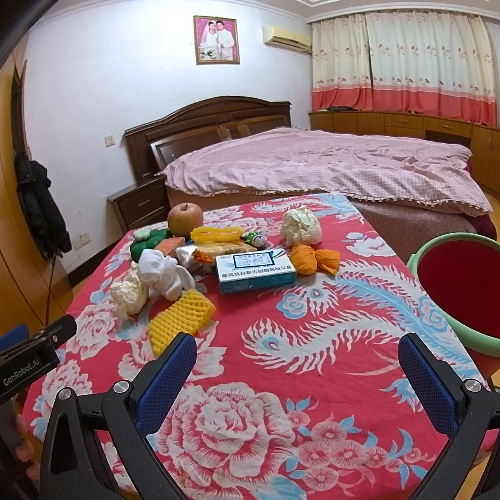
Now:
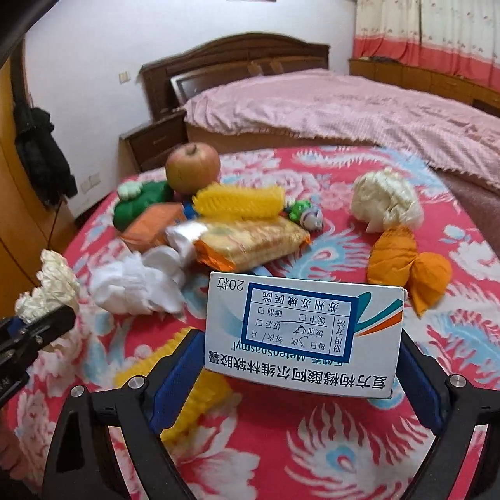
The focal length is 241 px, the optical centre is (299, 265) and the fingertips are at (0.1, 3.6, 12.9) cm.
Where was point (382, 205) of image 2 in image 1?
[294, 228]
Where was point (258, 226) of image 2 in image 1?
[227, 244]
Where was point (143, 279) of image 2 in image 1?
[173, 266]
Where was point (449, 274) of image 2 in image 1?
[339, 256]
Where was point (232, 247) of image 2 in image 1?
[213, 251]
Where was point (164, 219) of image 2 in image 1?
[174, 244]
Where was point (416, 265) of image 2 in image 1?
[316, 255]
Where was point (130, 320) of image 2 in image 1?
[152, 302]
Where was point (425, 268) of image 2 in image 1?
[322, 255]
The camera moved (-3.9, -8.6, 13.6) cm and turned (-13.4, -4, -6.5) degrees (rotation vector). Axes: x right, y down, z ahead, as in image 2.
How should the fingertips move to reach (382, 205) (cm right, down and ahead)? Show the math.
Same point in image 1: (294, 228)
Lens distortion: too large to triangulate
Depth ≈ 19.0 cm
Right of the camera ≈ 7.1 cm
Down from the camera ≈ -5.1 cm
From the fingertips = (right, down, depth) − fingertips = (7.1, -5.1, 19.0) − (0.1, 3.6, 12.9) = (7.0, -8.7, 6.1) cm
Between the fingers? no
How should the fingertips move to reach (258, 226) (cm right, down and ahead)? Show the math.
Same point in image 1: (227, 244)
Lens distortion: small
Without the rotation = (227, 244) rotated by (13.4, 4, 6.5) degrees = (248, 178)
Disparity in y = 178 − 226 = -48 px
Pixels from centre = 178 − 265 = -87 px
Depth = (focal length × move down − pixels from centre × move ahead) / disparity = (241 × (-8.6) − (-87) × 13.6) / (-48) = (-2072.6 − (-1183.2)) / (-48) = -889.4 / (-48) = 18.5 cm
Right of the camera = (x − centre x) × depth / focal length = (258 − 299) × 18.5 / 241 = -3.1 cm
Down from the camera = (y − centre y) × depth / focal length = (226 − 265) × 18.5 / 241 = -3.0 cm
From the fingertips = (right, down, depth) − fingertips = (-3.1, -3.0, 18.5) − (0.1, 3.6, 12.9) = (-3.2, -6.6, 5.6) cm
Between the fingers? no
